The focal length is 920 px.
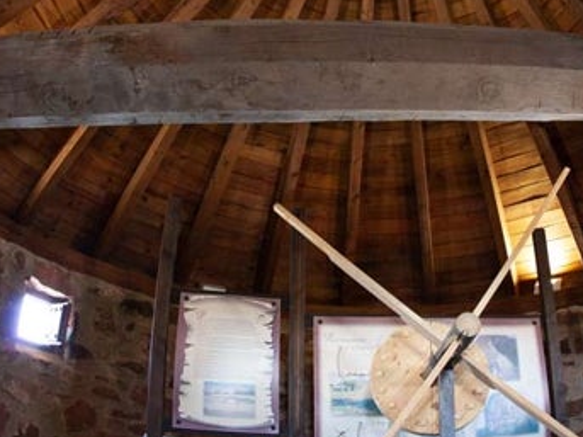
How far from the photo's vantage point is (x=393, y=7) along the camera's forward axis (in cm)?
833

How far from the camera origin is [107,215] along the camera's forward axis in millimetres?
8786

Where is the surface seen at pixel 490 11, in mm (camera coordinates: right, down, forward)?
(1776, -1852, 8058)

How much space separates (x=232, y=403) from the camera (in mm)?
7777

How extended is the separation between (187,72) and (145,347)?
12.9ft

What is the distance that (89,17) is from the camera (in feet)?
23.7

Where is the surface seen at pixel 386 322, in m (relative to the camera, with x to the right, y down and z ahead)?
(0.87, 0.94, 8.29)

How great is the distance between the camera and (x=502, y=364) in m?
8.11

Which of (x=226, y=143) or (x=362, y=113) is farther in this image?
(x=226, y=143)

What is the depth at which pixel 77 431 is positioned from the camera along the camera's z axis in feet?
26.1

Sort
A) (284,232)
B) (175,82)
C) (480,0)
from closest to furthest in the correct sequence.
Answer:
1. (175,82)
2. (480,0)
3. (284,232)

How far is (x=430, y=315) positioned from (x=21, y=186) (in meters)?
4.09

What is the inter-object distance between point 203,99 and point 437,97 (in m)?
1.39

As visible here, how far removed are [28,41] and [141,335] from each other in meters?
3.69

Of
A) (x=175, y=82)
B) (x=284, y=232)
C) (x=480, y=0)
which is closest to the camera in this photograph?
(x=175, y=82)

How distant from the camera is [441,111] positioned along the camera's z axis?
5467mm

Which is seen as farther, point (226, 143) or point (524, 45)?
point (226, 143)

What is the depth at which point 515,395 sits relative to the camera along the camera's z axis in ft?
21.2

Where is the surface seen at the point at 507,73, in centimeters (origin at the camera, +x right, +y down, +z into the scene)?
(130, -87, 542)

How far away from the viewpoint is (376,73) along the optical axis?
5369 mm

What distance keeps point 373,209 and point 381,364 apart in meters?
2.72

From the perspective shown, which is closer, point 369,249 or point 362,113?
point 362,113

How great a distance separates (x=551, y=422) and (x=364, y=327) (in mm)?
2296
